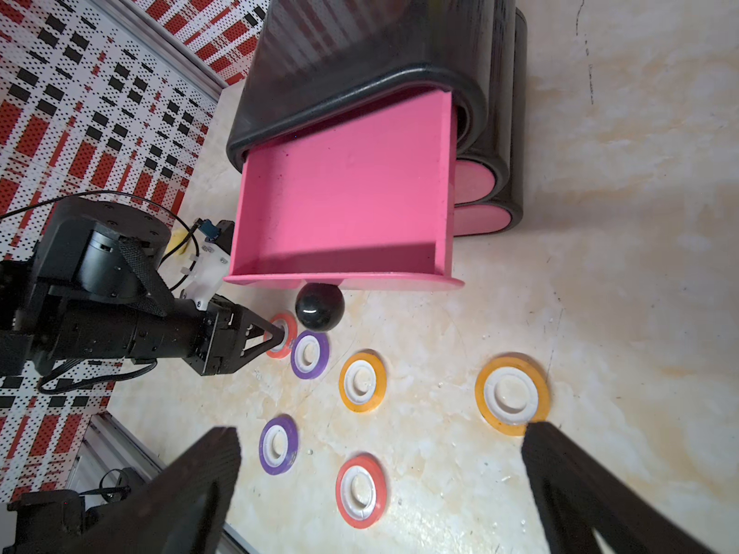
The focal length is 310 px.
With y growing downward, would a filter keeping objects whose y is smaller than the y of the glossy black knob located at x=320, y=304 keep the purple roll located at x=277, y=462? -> No
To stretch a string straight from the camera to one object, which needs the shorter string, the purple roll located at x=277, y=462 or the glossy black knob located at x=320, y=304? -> The glossy black knob
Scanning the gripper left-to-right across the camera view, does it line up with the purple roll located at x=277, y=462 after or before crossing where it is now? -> Before
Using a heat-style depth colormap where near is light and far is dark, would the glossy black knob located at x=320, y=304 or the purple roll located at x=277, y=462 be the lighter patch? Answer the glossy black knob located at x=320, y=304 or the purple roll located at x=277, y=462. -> The glossy black knob
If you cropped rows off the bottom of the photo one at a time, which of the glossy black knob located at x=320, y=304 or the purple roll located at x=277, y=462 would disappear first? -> The purple roll
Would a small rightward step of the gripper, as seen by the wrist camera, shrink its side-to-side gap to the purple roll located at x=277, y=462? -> No
